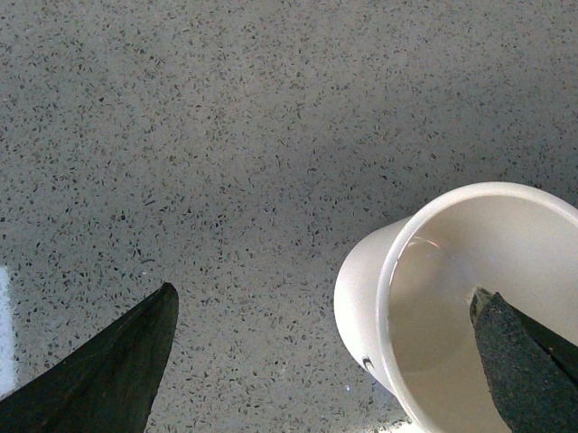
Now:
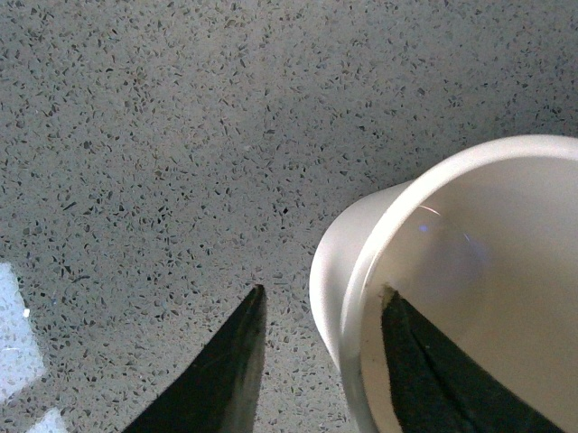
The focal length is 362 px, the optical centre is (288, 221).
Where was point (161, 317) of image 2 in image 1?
[205, 302]
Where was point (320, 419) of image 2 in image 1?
[322, 410]
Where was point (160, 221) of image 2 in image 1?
[217, 225]
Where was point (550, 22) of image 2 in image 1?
[536, 119]
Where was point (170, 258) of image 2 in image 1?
[220, 255]
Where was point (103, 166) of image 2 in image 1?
[181, 176]
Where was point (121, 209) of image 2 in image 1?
[189, 211]
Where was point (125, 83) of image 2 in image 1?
[209, 117]
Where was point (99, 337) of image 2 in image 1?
hidden
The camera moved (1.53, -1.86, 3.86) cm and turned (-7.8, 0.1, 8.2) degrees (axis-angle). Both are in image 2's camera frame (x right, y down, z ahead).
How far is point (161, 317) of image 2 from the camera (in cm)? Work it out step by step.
Same point in image 1: (205, 302)
Lens distortion: small
Without the rotation = (205, 302) rotated by (7.8, -0.1, -8.2) degrees = (215, 262)
Parallax in y = 262 − 317 = -55 px
Pixels from centre = 262 − 221 = 41 px
Depth = (focal length × move down − pixels from centre × move ahead) ÷ parallax = (362 × (-1.86) − 41 × 3.86) ÷ (-55) = (-673.32 − 158.26) ÷ (-55) = -831.58 ÷ (-55) = 15.1 cm
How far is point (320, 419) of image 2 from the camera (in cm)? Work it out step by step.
Same point in image 1: (322, 410)
Lens distortion: small
Without the rotation = (322, 410) rotated by (7.8, -0.1, -8.2) degrees = (341, 345)
Parallax in y = 345 − 419 = -74 px
Pixels from centre = 345 − 221 = 124 px
Depth = (focal length × move down − pixels from centre × move ahead) ÷ parallax = (362 × (-1.86) − 124 × 3.86) ÷ (-74) = (-673.32 − 478.64) ÷ (-74) = -1151.96 ÷ (-74) = 15.6 cm
